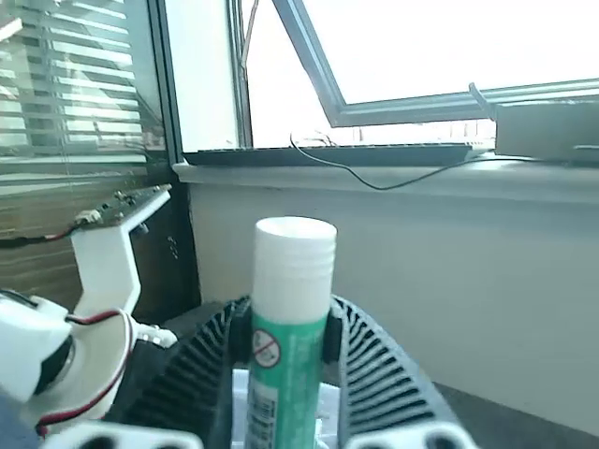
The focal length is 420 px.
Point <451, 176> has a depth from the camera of four hundred twenty-nine millimetres.
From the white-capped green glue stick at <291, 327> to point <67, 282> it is six hundred forty millimetres.
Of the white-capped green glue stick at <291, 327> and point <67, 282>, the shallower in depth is the white-capped green glue stick at <291, 327>.
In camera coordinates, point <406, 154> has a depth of four hundred fifty-six millimetres.
